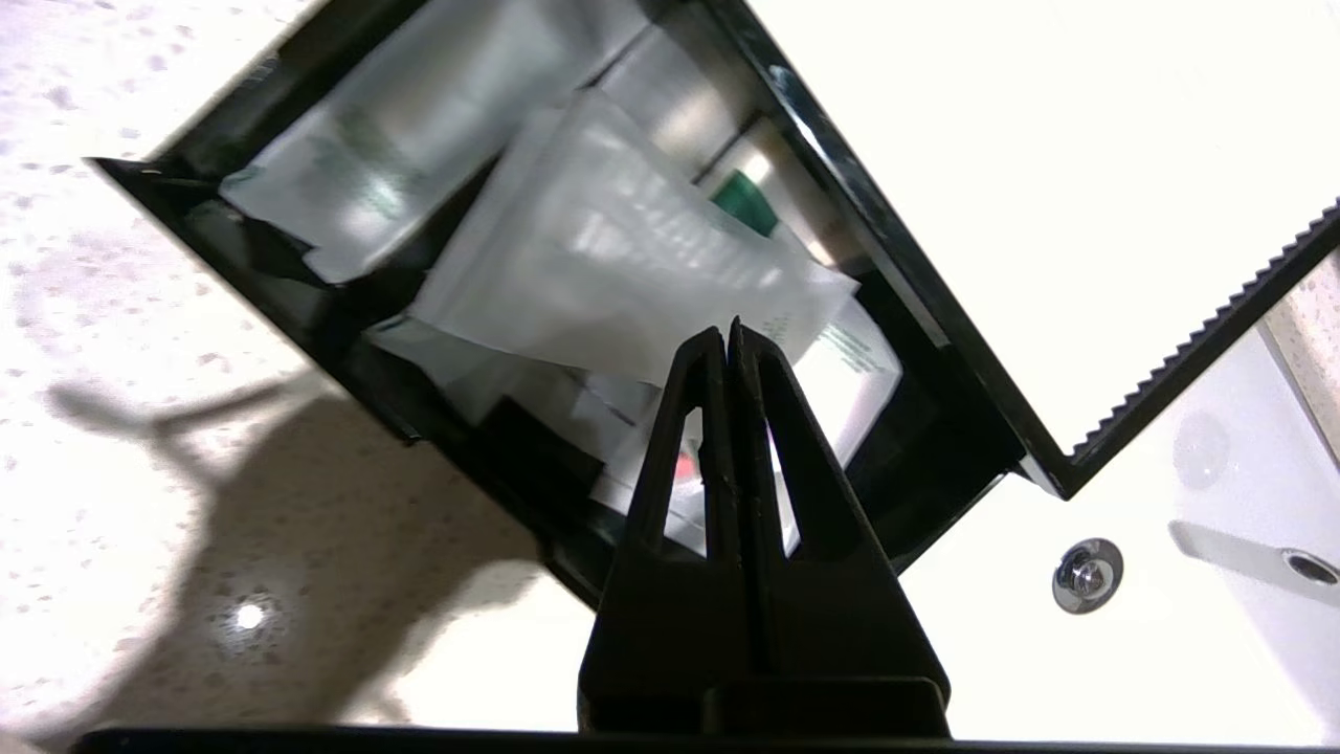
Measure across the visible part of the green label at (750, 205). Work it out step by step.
Real size ≈ 1.8 cm
Opposite edges: (724, 184), (775, 226)
Size in pixels = √((775 - 724)² + (226 - 184)²) = 66 px
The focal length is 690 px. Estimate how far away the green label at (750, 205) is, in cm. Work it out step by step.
Distance = focal length · real size / size in pixels = 690 · 1.8 / 66 = 18.8 cm
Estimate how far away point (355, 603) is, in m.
0.221
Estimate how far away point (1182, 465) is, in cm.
40.0
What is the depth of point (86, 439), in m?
0.195
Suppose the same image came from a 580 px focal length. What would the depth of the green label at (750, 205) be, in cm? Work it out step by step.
Distance = focal length · real size / size in pixels = 580 · 1.8 / 66 = 15.8 cm
